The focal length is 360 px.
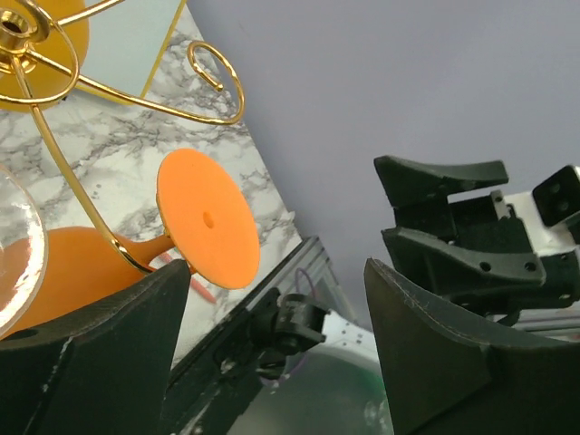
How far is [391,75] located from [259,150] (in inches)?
13.35

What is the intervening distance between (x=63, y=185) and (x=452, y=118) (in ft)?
2.018

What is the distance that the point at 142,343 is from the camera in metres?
0.102

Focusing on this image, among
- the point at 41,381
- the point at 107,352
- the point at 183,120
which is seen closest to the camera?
the point at 41,381

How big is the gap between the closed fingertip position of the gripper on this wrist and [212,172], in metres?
0.069

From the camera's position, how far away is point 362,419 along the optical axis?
803 mm

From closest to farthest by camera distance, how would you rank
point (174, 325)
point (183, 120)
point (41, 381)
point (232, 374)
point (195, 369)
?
point (41, 381), point (174, 325), point (195, 369), point (232, 374), point (183, 120)

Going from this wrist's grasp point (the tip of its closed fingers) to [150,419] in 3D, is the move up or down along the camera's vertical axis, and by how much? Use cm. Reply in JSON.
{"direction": "down", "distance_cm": 4.2}

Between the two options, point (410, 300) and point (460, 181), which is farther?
point (460, 181)

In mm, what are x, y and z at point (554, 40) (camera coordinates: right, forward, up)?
(380, 511, 264)

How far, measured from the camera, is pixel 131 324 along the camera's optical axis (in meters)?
0.095

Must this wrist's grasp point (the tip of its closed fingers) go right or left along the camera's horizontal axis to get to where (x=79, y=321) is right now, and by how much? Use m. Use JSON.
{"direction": "left", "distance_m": 0.044}

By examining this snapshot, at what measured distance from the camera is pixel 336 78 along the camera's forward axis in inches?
27.03

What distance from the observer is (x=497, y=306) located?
27.5cm

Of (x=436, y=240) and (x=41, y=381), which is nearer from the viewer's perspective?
(x=41, y=381)

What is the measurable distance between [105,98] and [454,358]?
0.599 meters

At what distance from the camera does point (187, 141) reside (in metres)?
0.635

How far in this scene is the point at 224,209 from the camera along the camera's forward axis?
18.9 cm

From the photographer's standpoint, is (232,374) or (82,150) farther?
(232,374)

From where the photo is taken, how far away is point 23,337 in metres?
0.072

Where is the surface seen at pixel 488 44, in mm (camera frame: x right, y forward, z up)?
(307, 550, 277)

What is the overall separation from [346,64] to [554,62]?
0.328 meters

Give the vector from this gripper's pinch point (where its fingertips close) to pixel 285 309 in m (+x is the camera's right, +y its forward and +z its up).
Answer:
(-0.006, 0.413, -0.120)

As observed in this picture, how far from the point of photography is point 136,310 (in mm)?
98

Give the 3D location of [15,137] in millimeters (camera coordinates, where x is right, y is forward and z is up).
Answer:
(-335, 424, 102)

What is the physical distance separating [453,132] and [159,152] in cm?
51.0

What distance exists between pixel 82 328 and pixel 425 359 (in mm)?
79
